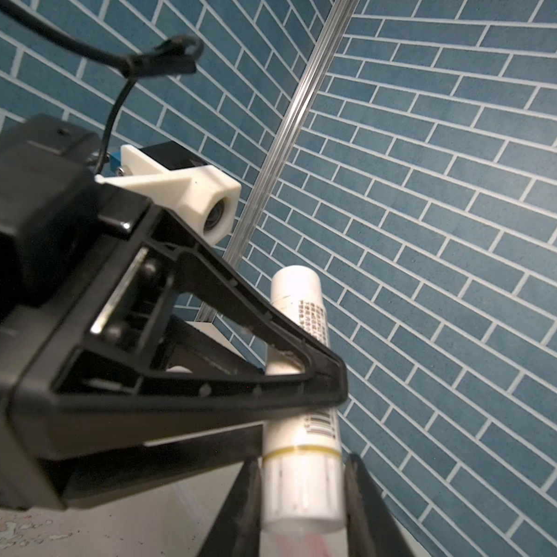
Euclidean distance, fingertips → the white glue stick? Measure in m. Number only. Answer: 0.013
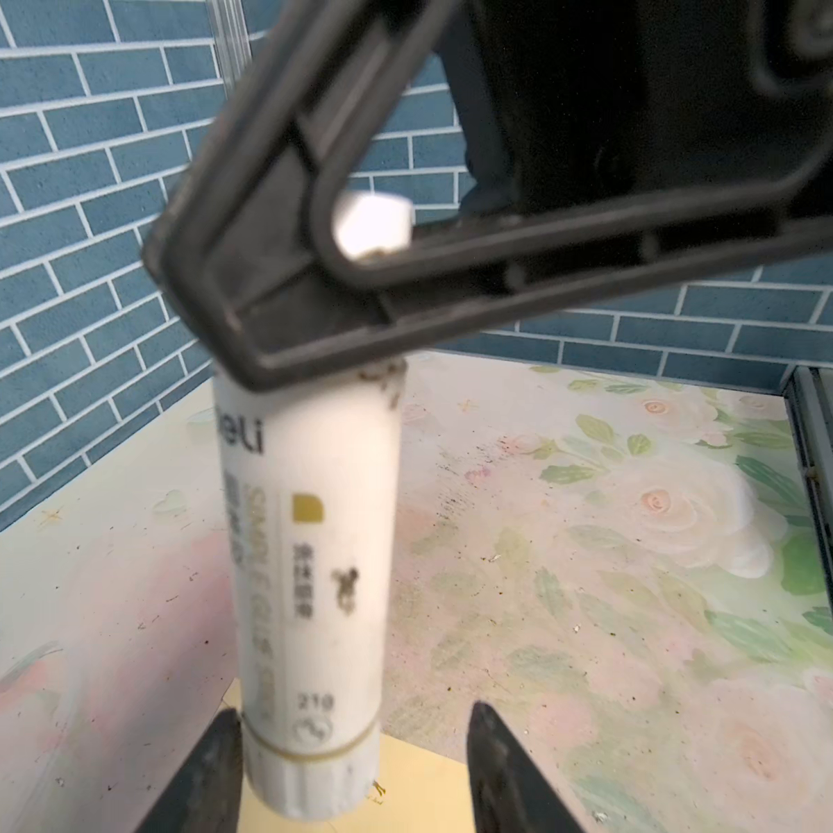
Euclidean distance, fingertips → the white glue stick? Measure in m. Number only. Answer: 0.042
